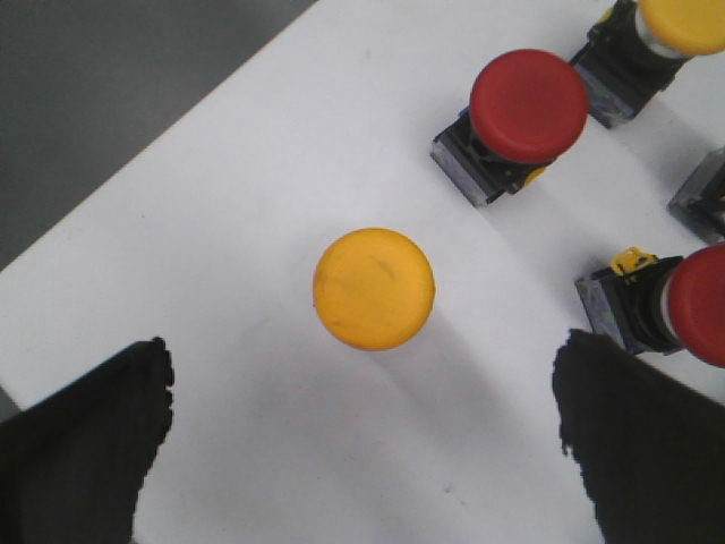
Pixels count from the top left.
the spot at (x=670, y=431) range from camera - 2.9 inches
true distance the spot at (x=248, y=436) to the spot at (x=495, y=402) - 4.2 inches
closer to viewer the spot at (x=248, y=436) vs the spot at (x=645, y=413) - the spot at (x=645, y=413)
depth offset the spot at (x=520, y=466) relative to the spot at (x=608, y=371) - 5.7 inches
true distance the spot at (x=608, y=371) to the spot at (x=520, y=466) - 6.5 inches
lens-to-spot at (x=495, y=402) distance - 9.4 inches
